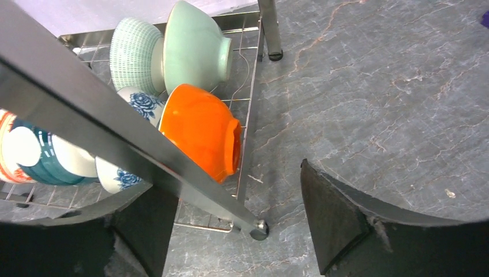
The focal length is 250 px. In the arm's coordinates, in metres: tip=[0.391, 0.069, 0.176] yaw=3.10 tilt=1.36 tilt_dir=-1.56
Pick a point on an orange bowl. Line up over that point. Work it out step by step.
Orange bowl: at (199, 126)
Going straight down, the gripper lands at: (276, 215)
Offset right in the picture ≈ -0.043 m
Offset up in the picture ≈ 0.050 m
Picture right, in the arm's axes = (cos(yaw), sin(yaw)) = (cos(3.10), sin(3.10)) = (-0.999, 0.042)
Picture up, in the arm's axes = (-sin(yaw), cos(yaw)) = (-0.042, -0.999)
Move = offset right × picture right + offset up × picture up = -0.043 × (-0.999, 0.042) + 0.050 × (-0.042, -0.999) = (0.041, -0.052) m
Goal = tip + move = (0.391, 0.069) + (0.041, -0.052) = (0.432, 0.017) m
Distance to move = √(0.041² + (-0.052)²) = 0.066 m
Lined up already (within 0.02 m)? 0.066 ≥ 0.02, so no
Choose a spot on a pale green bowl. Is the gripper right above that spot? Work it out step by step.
Pale green bowl: at (198, 51)
Going straight down, the gripper lands at: (276, 215)
Offset right in the picture ≈ -0.058 m
Offset up in the picture ≈ 0.153 m
Picture right, in the arm's axes = (cos(yaw), sin(yaw)) = (cos(3.10), sin(3.10)) = (-0.999, 0.042)
Picture up, in the arm's axes = (-sin(yaw), cos(yaw)) = (-0.042, -0.999)
Move = offset right × picture right + offset up × picture up = -0.058 × (-0.999, 0.042) + 0.153 × (-0.042, -0.999) = (0.052, -0.155) m
Goal = tip + move = (0.391, 0.069) + (0.052, -0.155) = (0.443, -0.086) m
Distance to move = √(0.052² + (-0.155)²) = 0.163 m
Lined up (within 0.02 m)? 0.163 ≥ 0.02, so no
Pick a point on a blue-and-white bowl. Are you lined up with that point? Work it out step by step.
Blue-and-white bowl: at (117, 179)
Going straight down, the gripper lands at: (276, 215)
Offset right in the picture ≈ -0.134 m
Offset up in the picture ≈ 0.019 m
Picture right, in the arm's axes = (cos(yaw), sin(yaw)) = (cos(3.10), sin(3.10)) = (-0.999, 0.042)
Picture up, in the arm's axes = (-sin(yaw), cos(yaw)) = (-0.042, -0.999)
Move = offset right × picture right + offset up × picture up = -0.134 × (-0.999, 0.042) + 0.019 × (-0.042, -0.999) = (0.133, -0.025) m
Goal = tip + move = (0.391, 0.069) + (0.133, -0.025) = (0.524, 0.044) m
Distance to move = √(0.133² + (-0.025)²) = 0.135 m
Lined up (within 0.02 m)? 0.135 ≥ 0.02, so no
